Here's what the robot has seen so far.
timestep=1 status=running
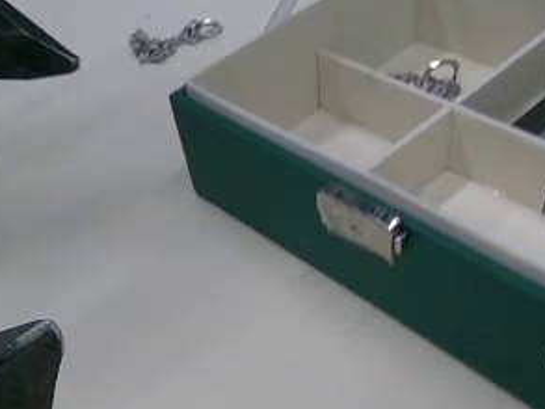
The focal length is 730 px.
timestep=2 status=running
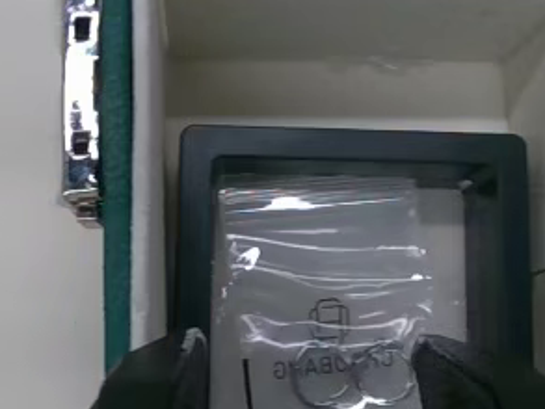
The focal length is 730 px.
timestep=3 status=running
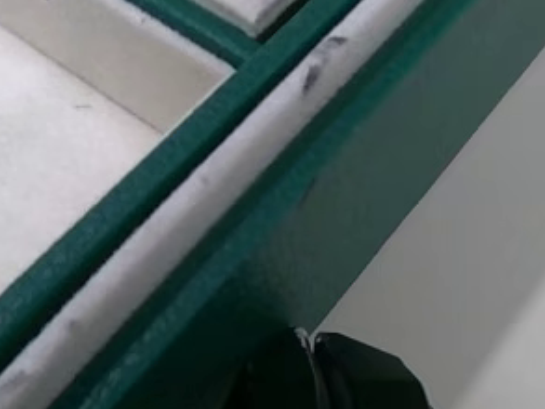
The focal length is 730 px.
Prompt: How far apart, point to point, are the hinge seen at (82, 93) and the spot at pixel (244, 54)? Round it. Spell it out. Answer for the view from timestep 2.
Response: Three centimetres

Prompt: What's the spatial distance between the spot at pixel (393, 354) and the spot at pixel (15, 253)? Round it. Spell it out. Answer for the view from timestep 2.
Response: Eight centimetres

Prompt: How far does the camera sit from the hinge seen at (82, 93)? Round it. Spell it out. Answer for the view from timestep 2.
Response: Fifteen centimetres

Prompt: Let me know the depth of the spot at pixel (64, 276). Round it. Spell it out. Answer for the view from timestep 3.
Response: Six centimetres

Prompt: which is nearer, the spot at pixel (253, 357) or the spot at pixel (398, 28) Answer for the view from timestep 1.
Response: The spot at pixel (253, 357)

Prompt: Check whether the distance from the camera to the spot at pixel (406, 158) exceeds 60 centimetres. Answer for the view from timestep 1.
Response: No

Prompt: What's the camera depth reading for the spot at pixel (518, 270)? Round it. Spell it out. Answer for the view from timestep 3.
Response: Thirteen centimetres

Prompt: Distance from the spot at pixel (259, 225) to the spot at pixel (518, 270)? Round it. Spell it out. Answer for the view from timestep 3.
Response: Seven centimetres

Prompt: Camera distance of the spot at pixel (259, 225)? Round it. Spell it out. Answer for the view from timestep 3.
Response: Seven centimetres

